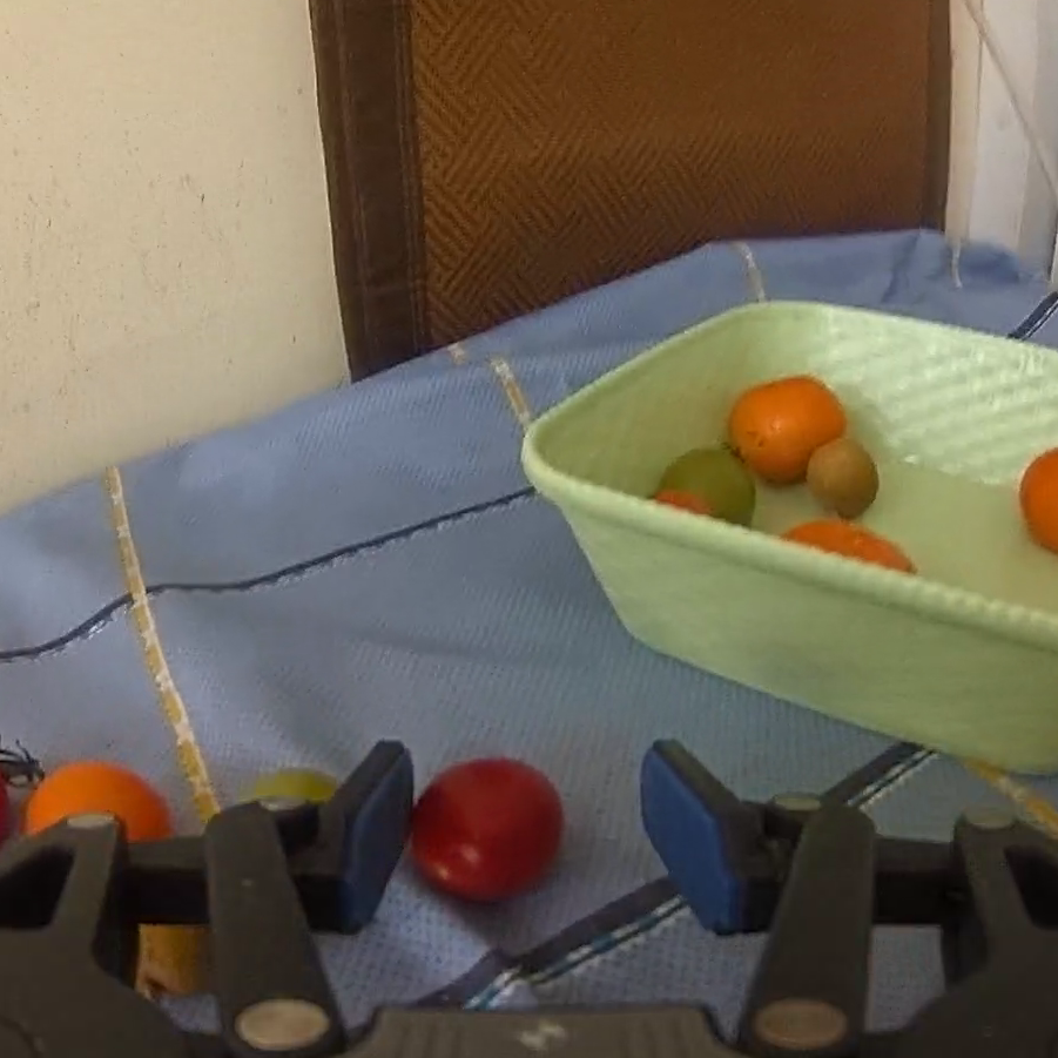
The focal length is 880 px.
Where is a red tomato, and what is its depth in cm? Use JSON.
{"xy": [486, 826], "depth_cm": 15.6}
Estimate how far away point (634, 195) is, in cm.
37.8
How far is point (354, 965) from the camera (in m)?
0.152
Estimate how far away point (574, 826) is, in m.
0.180
